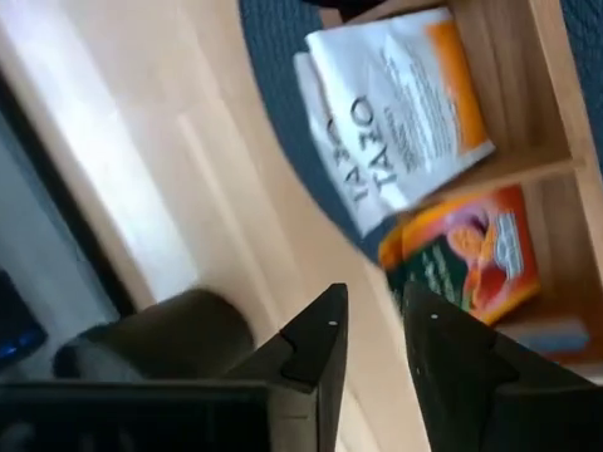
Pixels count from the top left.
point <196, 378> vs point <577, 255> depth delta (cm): 8.0
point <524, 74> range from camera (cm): 16.8
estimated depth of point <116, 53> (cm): 28.4
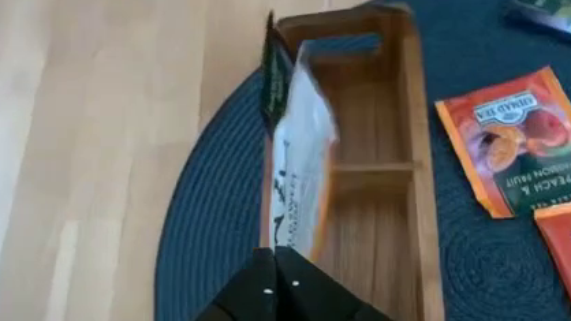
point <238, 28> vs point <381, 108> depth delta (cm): 5.3
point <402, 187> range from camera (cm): 22.9
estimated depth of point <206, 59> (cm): 31.9
